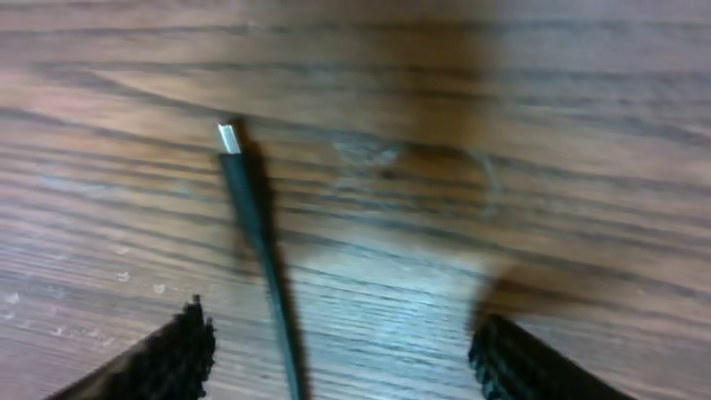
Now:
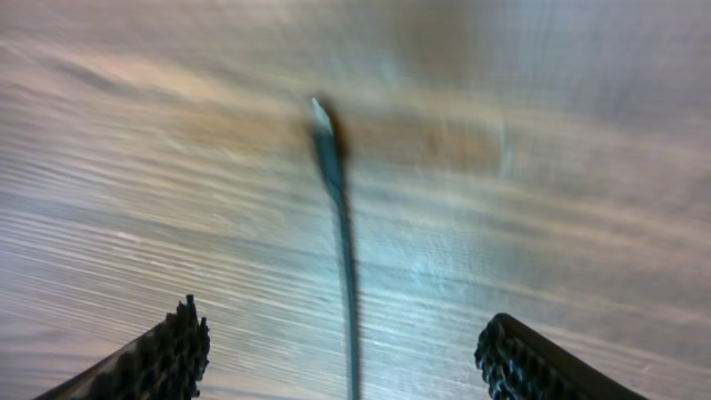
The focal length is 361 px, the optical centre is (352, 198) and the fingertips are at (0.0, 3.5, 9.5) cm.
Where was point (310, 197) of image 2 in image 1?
[235, 250]
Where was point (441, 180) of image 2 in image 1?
[405, 227]
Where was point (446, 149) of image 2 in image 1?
[408, 186]
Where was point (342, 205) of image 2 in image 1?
[271, 260]
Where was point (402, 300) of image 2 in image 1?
[366, 379]
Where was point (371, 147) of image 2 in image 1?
[306, 184]
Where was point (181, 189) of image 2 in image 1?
[74, 242]
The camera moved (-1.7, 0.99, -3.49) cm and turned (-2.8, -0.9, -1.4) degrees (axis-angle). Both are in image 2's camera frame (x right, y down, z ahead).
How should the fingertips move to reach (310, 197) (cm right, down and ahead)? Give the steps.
Match in image 1: (235, 250)
Lens distortion: small
Without the rotation = (235, 250) rotated by (2.8, 0.9, 1.4) degrees = (241, 229)
Parallax in x = 241 - 310 = -69 px
Pixels from centre = 241 - 352 = -111 px
Depth = (focal length · move right - pixels from centre · move ahead) / parallax = (361 · (-1.7) - (-111) · (-3.49)) / (-69) = (-613.7 - 387.39) / (-69) = -1001.09 / (-69) = 14.5 cm
Right of the camera = (x - centre x) · depth / focal length = (310 - 352) · 14.5 / 361 = -1.7 cm
Down from the camera = (y - centre y) · depth / focal length = (197 - 198) · 14.5 / 361 = 0.0 cm
From the fingertips = (right, down, depth) - fingertips = (-1.7, 0.0, 14.5) - (0.0, 3.5, 9.5) = (-1.7, -3.5, 5.0) cm
Would the fingertips close on that exact spot? no
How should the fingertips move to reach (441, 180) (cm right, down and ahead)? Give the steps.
Match in image 1: (405, 227)
Lens distortion: small
Without the rotation = (405, 227) rotated by (2.8, 0.9, 1.4) degrees = (410, 211)
Parallax in x = 410 - 441 = -31 px
Pixels from centre = 410 - 352 = 58 px
Depth = (focal length · move right - pixels from centre · move ahead) / parallax = (361 · (-1.7) - 58 · (-3.49)) / (-31) = (-613.7 - (-202.42)) / (-31) = -411.28 / (-31) = 13.3 cm
Right of the camera = (x - centre x) · depth / focal length = (441 - 352) · 13.3 / 361 = 3.3 cm
Down from the camera = (y - centre y) · depth / focal length = (180 - 198) · 13.3 / 361 = -0.7 cm
From the fingertips = (right, down, depth) - fingertips = (3.3, -0.7, 13.3) - (0.0, 3.5, 9.5) = (3.3, -4.2, 3.8) cm
Would the fingertips close on that exact spot? no
